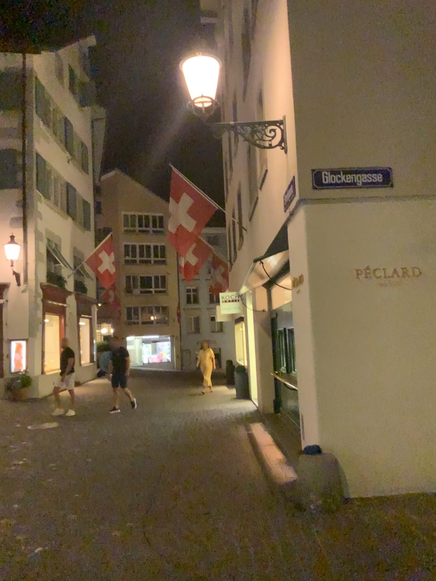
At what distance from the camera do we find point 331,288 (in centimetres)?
496

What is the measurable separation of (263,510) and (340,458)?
1.07m

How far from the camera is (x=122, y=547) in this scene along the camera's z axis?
12.8ft

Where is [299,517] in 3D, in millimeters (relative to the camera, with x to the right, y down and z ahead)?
(712, 2011, 4176)

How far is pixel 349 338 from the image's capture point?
4.85 meters

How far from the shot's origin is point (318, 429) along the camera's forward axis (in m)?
4.97

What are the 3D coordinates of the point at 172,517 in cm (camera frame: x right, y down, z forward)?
(-40, 207, 431)

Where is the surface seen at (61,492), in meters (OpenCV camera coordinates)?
(-1.55, 2.08, 4.83)

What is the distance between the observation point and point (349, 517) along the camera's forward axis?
4.15 meters

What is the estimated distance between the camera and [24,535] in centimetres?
402

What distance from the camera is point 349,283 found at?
16.1ft

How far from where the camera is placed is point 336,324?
16.1 feet

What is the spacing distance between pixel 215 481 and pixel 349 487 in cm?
136

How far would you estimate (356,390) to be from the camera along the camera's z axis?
15.8ft
